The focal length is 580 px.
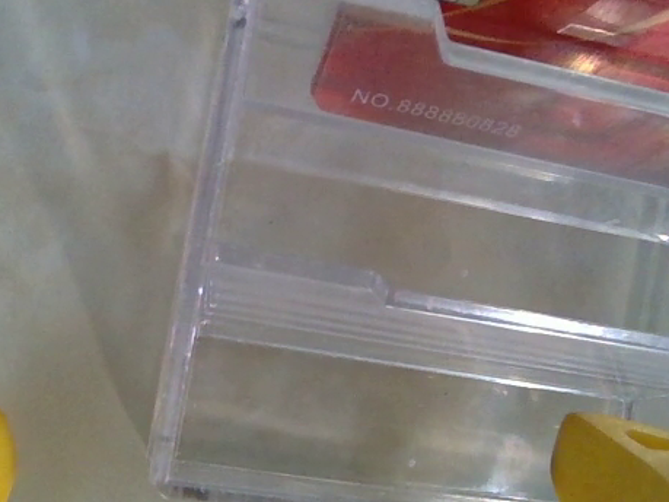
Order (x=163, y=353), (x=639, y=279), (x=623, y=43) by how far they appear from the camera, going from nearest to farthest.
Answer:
(x=623, y=43) → (x=163, y=353) → (x=639, y=279)

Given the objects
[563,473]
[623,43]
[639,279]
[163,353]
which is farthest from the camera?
[639,279]

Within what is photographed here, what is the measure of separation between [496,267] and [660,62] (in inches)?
2.40

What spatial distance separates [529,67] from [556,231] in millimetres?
63

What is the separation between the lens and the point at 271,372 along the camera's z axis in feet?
0.40

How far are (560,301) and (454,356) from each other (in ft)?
0.09

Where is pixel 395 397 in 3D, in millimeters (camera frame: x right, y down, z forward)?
(13, 32, 129)

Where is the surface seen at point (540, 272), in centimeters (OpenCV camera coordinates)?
(4.6, 0.5, 13.5)

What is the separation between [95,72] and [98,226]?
0.105 feet

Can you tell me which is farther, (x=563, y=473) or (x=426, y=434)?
(x=426, y=434)

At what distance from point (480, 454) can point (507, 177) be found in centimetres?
6.2

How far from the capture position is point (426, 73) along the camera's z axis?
3.31 inches

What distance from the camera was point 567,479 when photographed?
0.10 meters

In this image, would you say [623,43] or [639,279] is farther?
[639,279]

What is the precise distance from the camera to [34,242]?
112 mm

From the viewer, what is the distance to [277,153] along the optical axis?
4.74 inches

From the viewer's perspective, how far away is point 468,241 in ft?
0.43

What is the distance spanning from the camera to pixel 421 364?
13.0cm

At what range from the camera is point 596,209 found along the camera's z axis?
0.14m

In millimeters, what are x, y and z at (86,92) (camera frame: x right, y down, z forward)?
(-51, -33, 113)

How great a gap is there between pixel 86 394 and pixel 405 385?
6.8 centimetres

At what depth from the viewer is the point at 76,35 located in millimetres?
112
